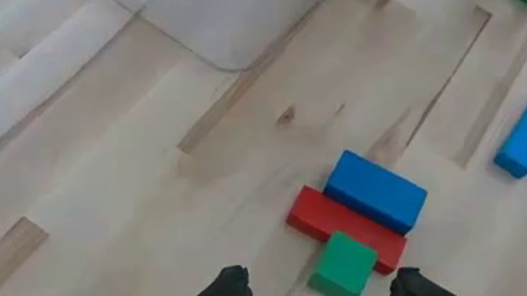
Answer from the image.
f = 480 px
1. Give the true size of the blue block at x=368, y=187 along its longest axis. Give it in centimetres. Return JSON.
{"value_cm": 5.8}
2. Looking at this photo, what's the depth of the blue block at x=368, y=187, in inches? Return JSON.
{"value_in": 11.8}
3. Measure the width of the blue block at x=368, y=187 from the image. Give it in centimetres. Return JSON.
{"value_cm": 3.3}
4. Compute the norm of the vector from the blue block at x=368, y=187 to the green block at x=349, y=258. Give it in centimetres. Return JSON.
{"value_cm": 4.9}
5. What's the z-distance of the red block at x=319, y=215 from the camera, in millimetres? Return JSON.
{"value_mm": 302}
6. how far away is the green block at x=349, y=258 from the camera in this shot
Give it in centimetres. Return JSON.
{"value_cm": 28.0}
